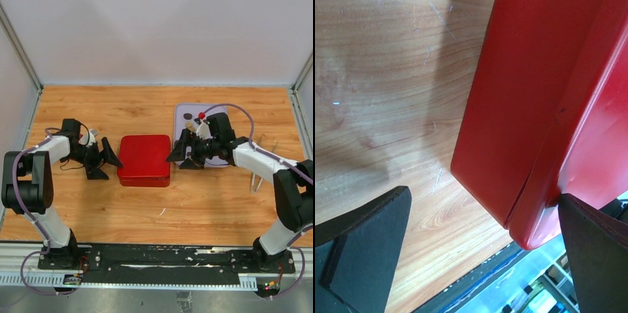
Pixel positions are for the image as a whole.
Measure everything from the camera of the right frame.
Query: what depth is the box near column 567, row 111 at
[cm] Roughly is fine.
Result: 11 cm
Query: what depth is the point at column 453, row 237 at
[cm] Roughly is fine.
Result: 27 cm
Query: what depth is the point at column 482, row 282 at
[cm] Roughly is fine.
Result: 44 cm
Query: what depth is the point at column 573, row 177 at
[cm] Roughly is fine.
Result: 14 cm
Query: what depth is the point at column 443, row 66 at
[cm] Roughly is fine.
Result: 13 cm
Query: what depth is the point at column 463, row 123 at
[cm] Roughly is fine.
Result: 17 cm
